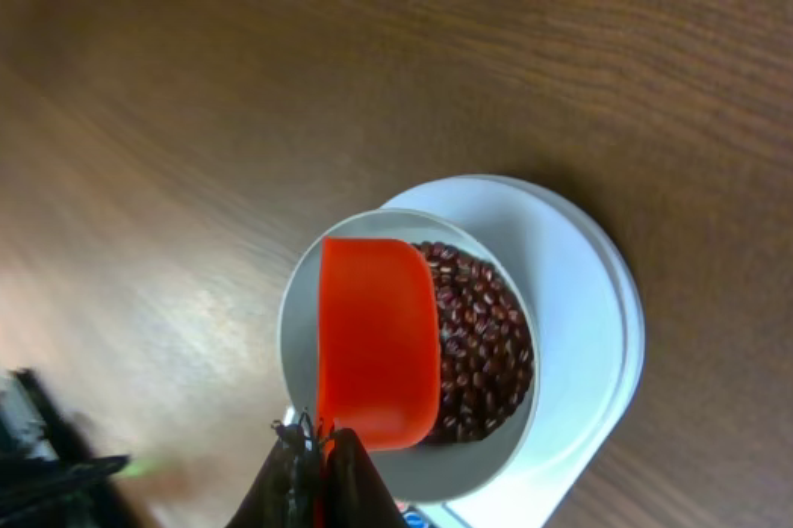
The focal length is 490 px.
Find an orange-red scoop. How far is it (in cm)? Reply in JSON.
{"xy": [377, 300], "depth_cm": 10.9}
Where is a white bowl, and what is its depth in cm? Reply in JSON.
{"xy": [430, 474], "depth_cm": 20.9}
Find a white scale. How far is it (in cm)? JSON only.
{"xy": [559, 256], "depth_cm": 20.4}
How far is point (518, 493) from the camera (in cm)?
23.3
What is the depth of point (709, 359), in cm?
20.6
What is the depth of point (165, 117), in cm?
43.0
